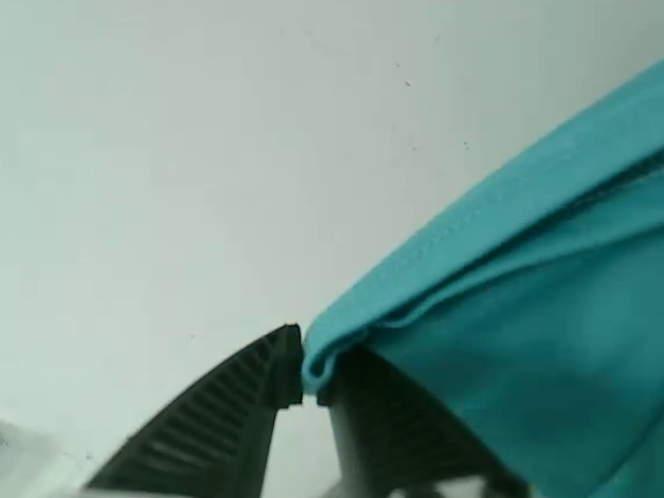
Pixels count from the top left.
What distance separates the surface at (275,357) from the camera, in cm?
12 centimetres
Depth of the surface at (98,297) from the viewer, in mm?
342 millimetres
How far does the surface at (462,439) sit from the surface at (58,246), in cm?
31 centimetres
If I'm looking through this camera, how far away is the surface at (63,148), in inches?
12 inches
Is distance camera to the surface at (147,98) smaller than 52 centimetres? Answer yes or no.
yes
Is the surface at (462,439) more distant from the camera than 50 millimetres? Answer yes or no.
yes
